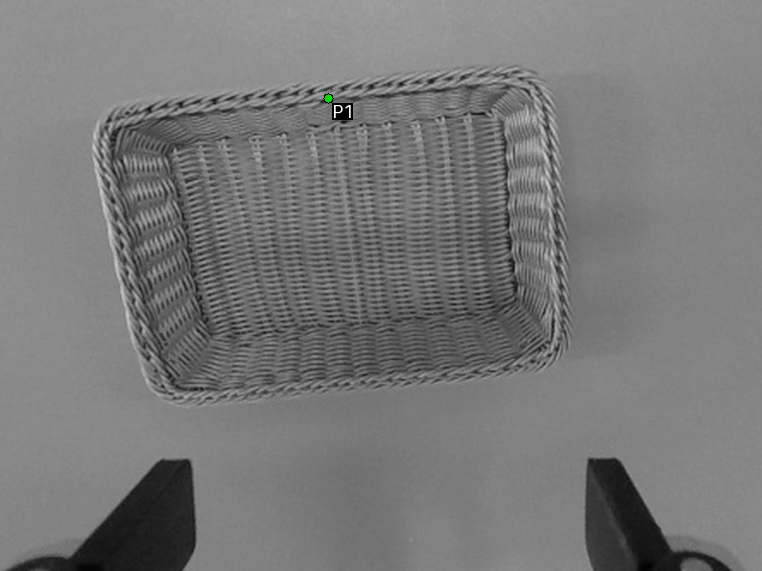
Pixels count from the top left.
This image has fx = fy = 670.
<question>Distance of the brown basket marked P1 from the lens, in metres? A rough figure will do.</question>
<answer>0.49</answer>
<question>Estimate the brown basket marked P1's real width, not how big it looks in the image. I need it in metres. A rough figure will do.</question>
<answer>0.24</answer>
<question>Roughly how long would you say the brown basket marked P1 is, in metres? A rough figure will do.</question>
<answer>0.35</answer>
